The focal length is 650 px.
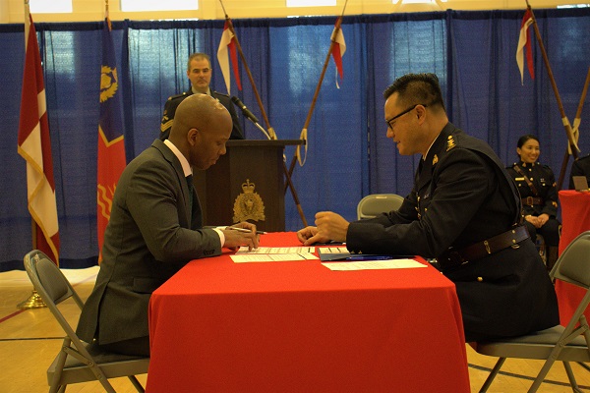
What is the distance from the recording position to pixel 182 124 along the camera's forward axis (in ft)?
7.00

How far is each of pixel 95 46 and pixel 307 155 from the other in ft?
7.80

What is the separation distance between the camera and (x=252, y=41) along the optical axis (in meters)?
6.48

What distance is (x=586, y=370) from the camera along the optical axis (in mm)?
3123

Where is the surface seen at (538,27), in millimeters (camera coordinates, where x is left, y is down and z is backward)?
(-2413, -1682, -6414)

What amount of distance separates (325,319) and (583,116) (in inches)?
230

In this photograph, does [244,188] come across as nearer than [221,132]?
No

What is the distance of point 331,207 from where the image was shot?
6.64m

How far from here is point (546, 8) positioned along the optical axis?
645 centimetres

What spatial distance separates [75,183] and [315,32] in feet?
9.34

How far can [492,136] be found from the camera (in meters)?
6.49

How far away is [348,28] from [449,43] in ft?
3.33

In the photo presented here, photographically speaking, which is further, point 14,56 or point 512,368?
point 14,56

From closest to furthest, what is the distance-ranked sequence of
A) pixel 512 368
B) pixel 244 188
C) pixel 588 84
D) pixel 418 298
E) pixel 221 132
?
pixel 418 298
pixel 221 132
pixel 512 368
pixel 244 188
pixel 588 84

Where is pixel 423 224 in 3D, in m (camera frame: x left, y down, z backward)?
(-0.38, 0.08, -1.93)

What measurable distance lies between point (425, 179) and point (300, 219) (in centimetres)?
443

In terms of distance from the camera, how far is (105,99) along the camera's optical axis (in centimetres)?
561

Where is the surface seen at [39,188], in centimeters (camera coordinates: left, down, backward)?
(204, -7, -518)

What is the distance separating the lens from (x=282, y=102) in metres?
6.55

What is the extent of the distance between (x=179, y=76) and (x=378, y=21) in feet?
6.76

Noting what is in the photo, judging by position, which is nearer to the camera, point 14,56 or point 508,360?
point 508,360

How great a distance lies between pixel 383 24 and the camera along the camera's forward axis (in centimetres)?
646

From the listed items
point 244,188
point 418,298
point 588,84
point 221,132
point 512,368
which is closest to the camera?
point 418,298
